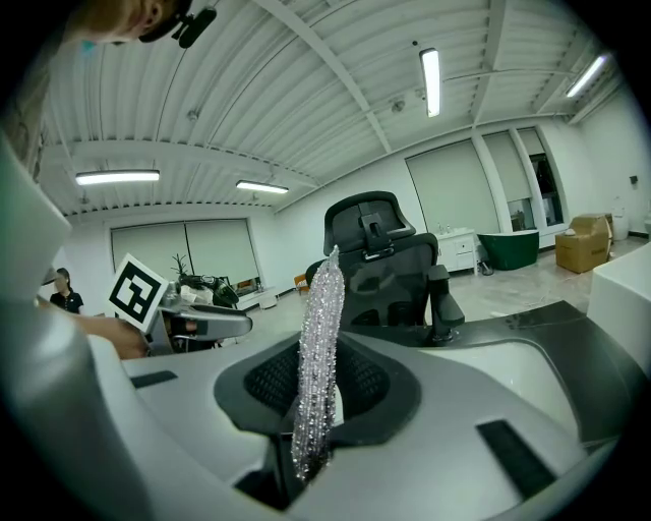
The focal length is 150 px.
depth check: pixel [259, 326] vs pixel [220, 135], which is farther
pixel [259, 326]

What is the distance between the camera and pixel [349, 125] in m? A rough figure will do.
2.0

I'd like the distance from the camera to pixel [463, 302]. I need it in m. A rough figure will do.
1.5

